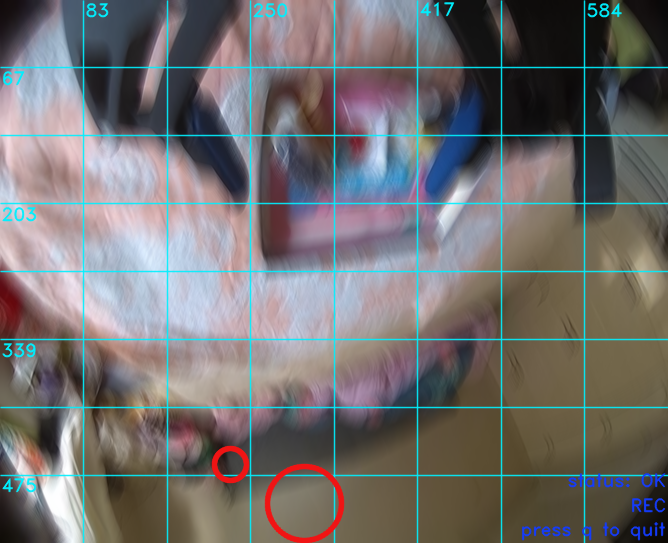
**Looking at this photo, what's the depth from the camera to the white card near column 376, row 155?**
Approx. 9.6 inches

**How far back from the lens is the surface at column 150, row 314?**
Approx. 13.3 inches

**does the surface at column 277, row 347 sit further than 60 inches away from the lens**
No

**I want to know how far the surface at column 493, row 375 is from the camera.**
Approx. 94.6 inches

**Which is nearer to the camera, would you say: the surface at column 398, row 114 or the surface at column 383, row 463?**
The surface at column 398, row 114

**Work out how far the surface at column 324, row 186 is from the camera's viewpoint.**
Approx. 8.5 inches

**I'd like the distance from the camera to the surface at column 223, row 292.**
Approx. 14.6 inches

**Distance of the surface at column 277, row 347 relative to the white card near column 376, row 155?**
Approx. 21.7 inches

